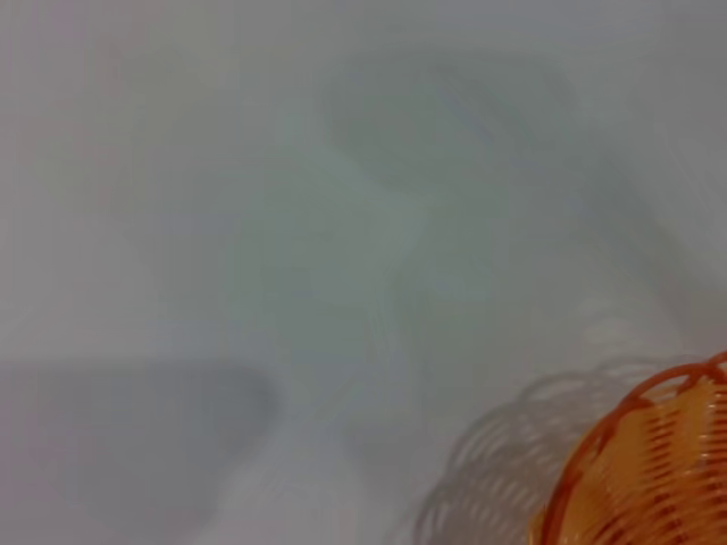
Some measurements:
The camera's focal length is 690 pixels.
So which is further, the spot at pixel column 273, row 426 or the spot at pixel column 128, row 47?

spot at pixel column 128, row 47

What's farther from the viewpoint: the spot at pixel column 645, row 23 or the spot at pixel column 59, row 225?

spot at pixel column 645, row 23

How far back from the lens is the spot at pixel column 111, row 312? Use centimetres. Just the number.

22

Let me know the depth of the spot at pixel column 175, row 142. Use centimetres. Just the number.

25

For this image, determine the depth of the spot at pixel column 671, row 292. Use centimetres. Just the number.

27

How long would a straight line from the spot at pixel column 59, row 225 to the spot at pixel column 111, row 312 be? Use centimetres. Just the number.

4

